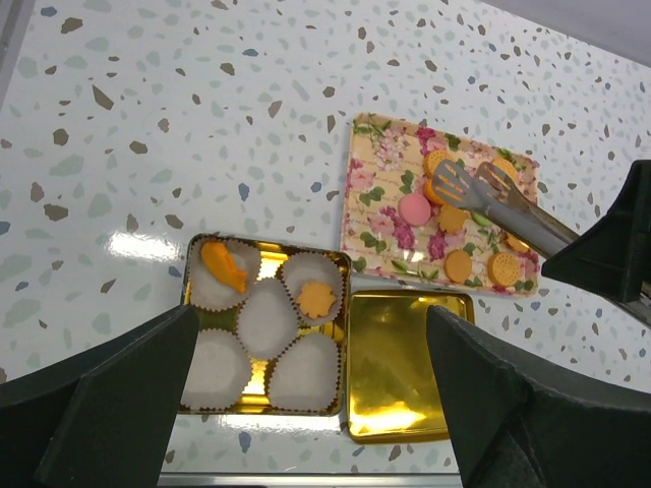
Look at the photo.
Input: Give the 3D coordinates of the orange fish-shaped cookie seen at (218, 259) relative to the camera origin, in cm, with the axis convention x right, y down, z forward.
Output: (-11.7, 1.3, 40.7)
